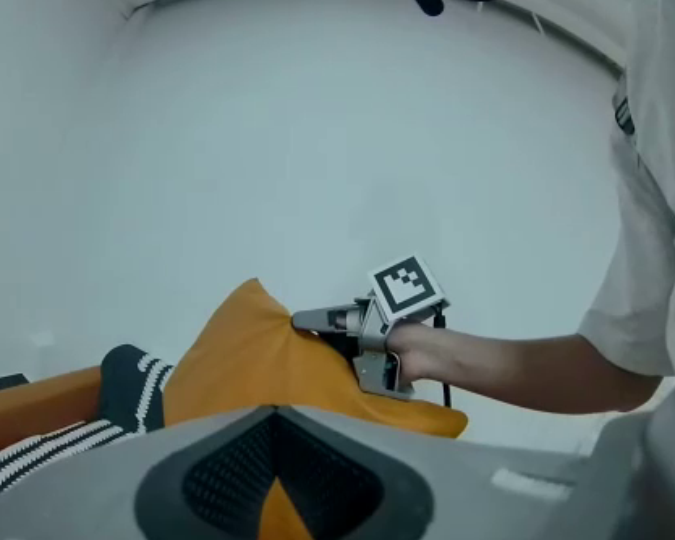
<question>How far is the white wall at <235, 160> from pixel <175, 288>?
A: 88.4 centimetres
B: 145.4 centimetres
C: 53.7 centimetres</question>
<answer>C</answer>
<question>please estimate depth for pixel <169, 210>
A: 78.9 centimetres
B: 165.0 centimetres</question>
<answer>A</answer>
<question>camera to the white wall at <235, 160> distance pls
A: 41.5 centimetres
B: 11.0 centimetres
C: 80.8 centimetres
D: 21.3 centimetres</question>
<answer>C</answer>
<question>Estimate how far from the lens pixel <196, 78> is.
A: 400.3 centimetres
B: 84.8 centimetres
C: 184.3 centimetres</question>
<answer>B</answer>
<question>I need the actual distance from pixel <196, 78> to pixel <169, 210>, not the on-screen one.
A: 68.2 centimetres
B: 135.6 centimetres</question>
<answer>A</answer>
